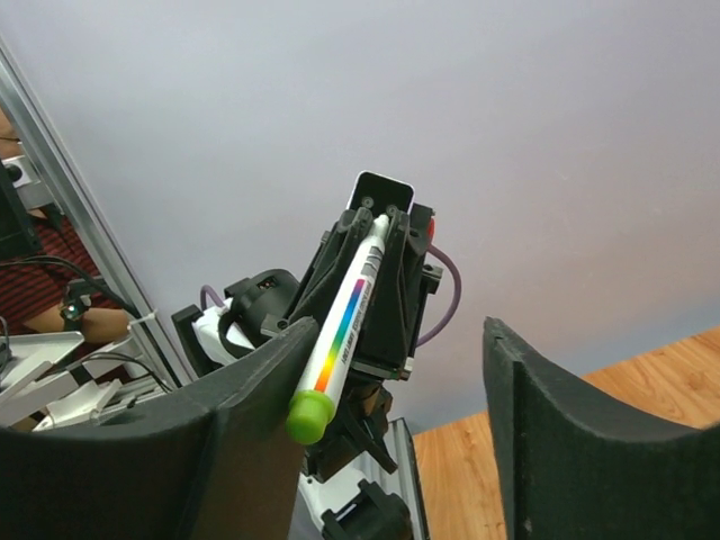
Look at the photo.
Camera distance of the green cap at 313,405? (in cm) Leave out the unit.
=> 10.9
Is the target, the green cap at 313,405, left or right of where the fingers are?
=> left
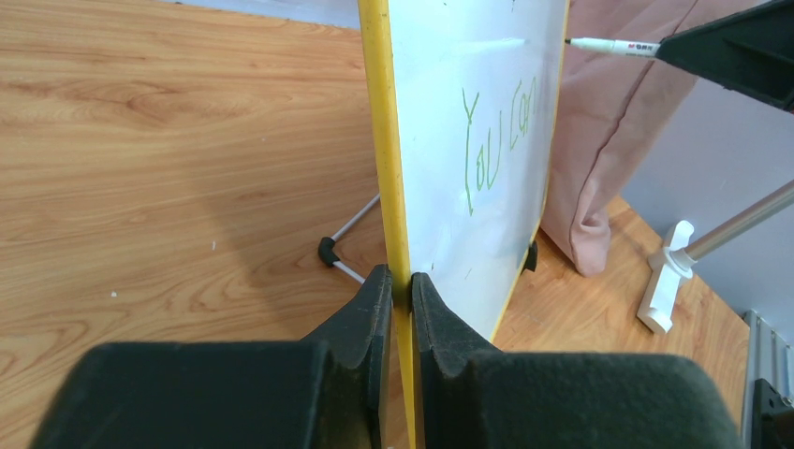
Camera distance of the whiteboard at 475,47? (in cm) Leave out the unit.
=> 16.1
Is the target, the whiteboard at 475,47, left or right of where the fingers are?
=> right
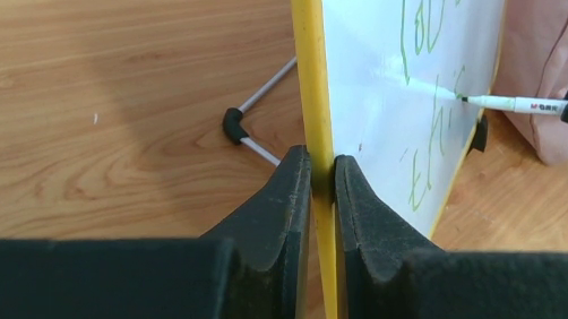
Camera distance of the white marker at 527,105? (in cm) Leave out the unit.
=> 30.5
Is the target, the white marker at 527,105, left or right of where the fingers are?
=> right
